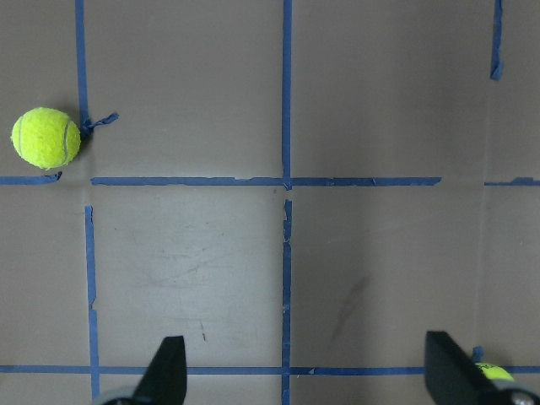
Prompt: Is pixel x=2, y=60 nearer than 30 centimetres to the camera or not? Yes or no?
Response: No

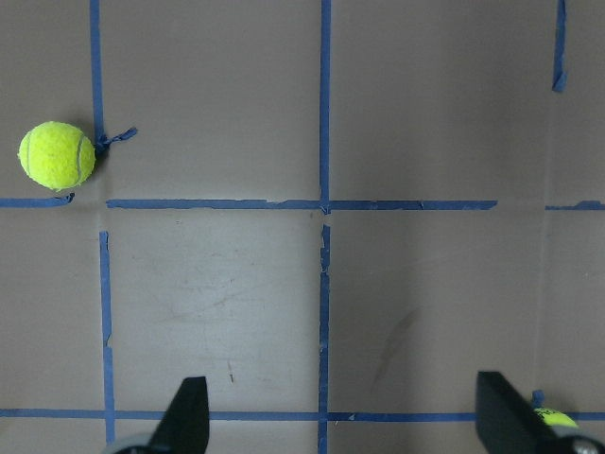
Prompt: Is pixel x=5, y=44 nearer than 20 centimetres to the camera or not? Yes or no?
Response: No

